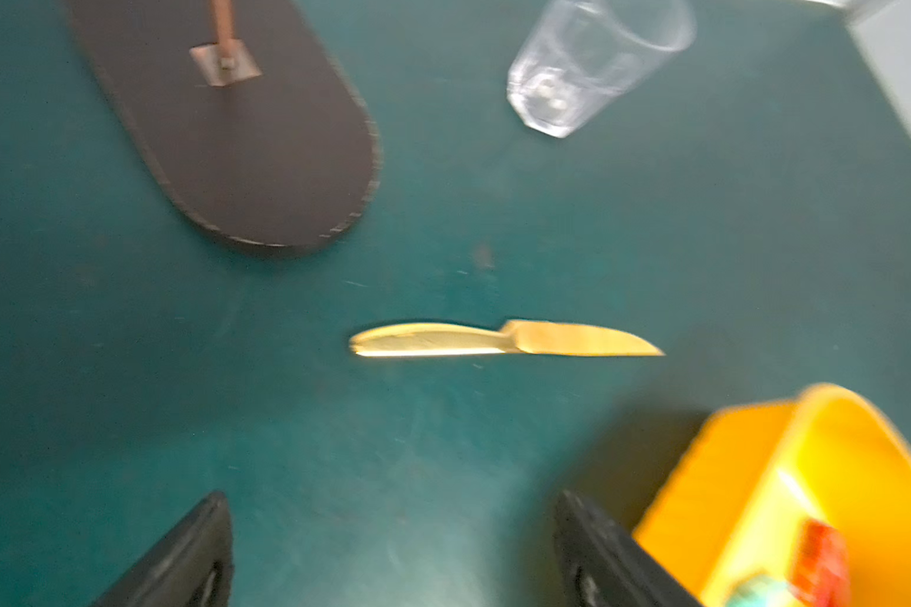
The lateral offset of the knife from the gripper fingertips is 3.1 in to the right.
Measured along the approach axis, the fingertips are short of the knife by 5.9 in.
